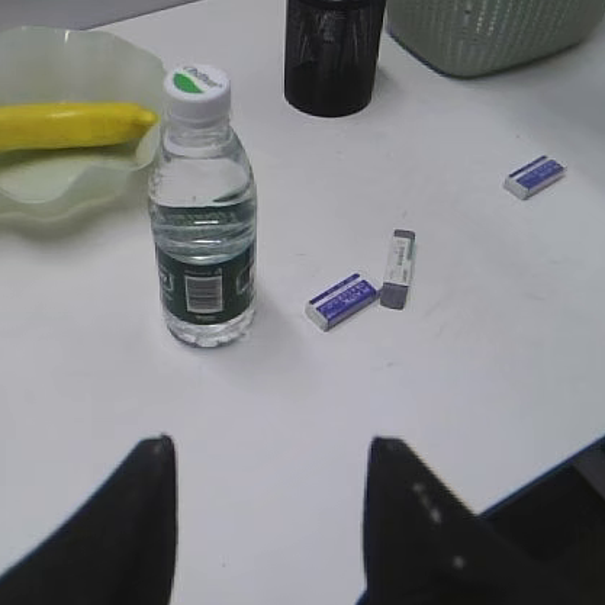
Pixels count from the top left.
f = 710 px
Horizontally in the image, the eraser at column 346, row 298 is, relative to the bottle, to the right.
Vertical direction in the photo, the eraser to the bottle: up.
